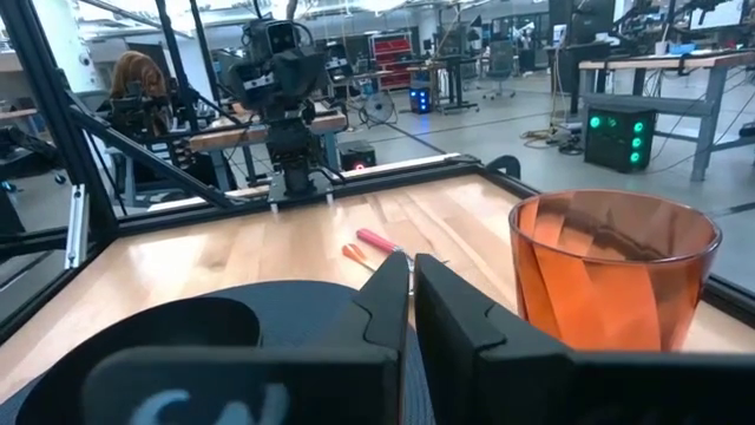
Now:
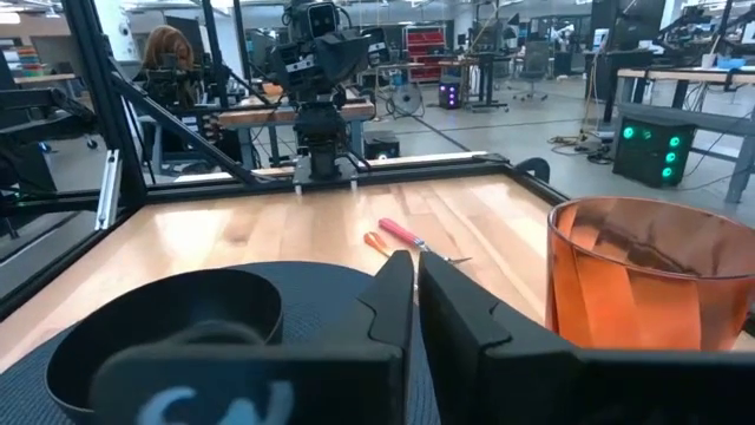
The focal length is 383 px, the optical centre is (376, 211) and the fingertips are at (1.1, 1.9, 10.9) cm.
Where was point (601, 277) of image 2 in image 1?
[562, 270]
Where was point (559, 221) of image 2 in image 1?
[521, 219]
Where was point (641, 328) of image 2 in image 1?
[603, 317]
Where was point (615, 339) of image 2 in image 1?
[580, 330]
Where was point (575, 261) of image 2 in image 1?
[535, 257]
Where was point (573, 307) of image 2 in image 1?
[539, 302]
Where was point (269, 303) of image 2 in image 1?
[249, 328]
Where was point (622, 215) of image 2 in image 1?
[581, 206]
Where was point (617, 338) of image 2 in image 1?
[582, 329]
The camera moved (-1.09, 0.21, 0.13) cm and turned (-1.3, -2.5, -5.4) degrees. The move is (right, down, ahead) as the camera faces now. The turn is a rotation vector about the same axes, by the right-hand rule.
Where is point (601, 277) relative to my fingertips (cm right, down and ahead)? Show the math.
Match in image 1: (562, 270)
Lens distortion: small
Corrected for the turn = (562, 270) rotated by (1.3, 2.5, 5.4) degrees = (576, 281)
Parallax in x = 576 - 601 = -25 px
Pixels from centre = 576 - 376 = 200 px
Depth = (focal length * move right - pixels from centre * move ahead) / parallax = (383 * (-1.09) - 200 * 0.13) / (-25) = (-417.47 - 26) / (-25) = -443.47 / (-25) = 17.7 cm
Right of the camera = (x - centre x) * depth / focal length = (601 - 376) * 17.7 / 383 = 10.4 cm
Down from the camera = (y - centre y) * depth / focal length = (277 - 211) * 17.7 / 383 = 3.1 cm
Offset = (right, down, depth) - fingertips = (10.4, 3.1, 17.7) - (1.1, 1.9, 10.9) = (9.3, 1.2, 6.8) cm
Between the fingers? no
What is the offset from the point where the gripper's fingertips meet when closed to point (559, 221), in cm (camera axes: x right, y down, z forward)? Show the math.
Match in image 1: (521, 219)
Lens distortion: small
Corrected for the turn = (521, 219) rotated by (1.3, 2.5, 5.4) degrees = (539, 225)
Parallax in x = 539 - 559 = -20 px
Pixels from centre = 539 - 376 = 163 px
Depth = (focal length * move right - pixels from centre * move ahead) / parallax = (383 * (-1.09) - 163 * 0.13) / (-20) = (-417.47 - 21.19) / (-20) = -438.66 / (-20) = 21.9 cm
Right of the camera = (x - centre x) * depth / focal length = (559 - 376) * 21.9 / 383 = 10.5 cm
Down from the camera = (y - centre y) * depth / focal length = (221 - 211) * 21.9 / 383 = 0.6 cm
Offset = (right, down, depth) - fingertips = (10.5, 0.6, 21.9) - (1.1, 1.9, 10.9) = (9.4, -1.3, 11.0) cm
Between the fingers? no
